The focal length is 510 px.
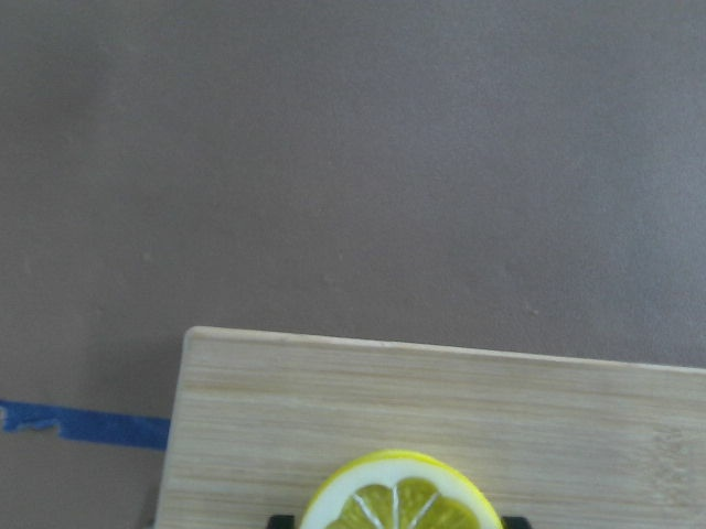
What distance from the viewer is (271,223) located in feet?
0.627

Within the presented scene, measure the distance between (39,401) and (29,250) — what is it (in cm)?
5.5

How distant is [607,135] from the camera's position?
0.202m

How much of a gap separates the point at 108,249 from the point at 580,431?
17.4cm

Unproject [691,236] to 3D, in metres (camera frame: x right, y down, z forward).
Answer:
(0.129, -0.010, 0.194)

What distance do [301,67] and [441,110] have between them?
0.192 ft

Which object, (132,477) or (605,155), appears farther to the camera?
(605,155)

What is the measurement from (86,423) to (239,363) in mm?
60

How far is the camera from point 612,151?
0.658ft

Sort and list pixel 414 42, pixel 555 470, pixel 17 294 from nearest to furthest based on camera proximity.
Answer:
pixel 555 470, pixel 17 294, pixel 414 42

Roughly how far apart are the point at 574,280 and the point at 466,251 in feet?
0.136

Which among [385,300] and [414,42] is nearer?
[385,300]

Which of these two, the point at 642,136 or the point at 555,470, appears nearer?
the point at 555,470

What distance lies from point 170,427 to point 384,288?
0.290ft

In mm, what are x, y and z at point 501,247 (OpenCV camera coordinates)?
(55, -6, 192)

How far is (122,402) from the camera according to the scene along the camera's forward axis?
0.577ft

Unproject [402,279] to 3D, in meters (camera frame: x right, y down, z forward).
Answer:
(0.018, 0.006, 0.188)

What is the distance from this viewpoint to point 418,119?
0.201 metres

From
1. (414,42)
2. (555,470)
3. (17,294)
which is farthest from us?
(414,42)

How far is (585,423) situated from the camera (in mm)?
163

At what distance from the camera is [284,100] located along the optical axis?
0.201 metres

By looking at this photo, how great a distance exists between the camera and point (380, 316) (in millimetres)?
185

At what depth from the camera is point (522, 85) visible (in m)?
0.206
